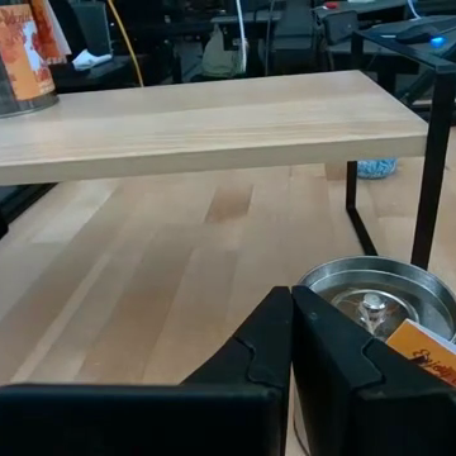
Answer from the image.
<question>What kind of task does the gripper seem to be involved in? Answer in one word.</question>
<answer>Manipulation</answer>
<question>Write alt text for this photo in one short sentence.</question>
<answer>A black gripper hovers over a wooden tabletop near a small raised wooden shelf and a round metal container.</answer>
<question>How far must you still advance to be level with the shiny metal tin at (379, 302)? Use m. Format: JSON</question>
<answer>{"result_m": 0.082}</answer>
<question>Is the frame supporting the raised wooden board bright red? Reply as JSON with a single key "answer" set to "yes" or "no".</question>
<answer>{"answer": "no"}</answer>
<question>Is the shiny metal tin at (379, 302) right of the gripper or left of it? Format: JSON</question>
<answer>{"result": "right"}</answer>
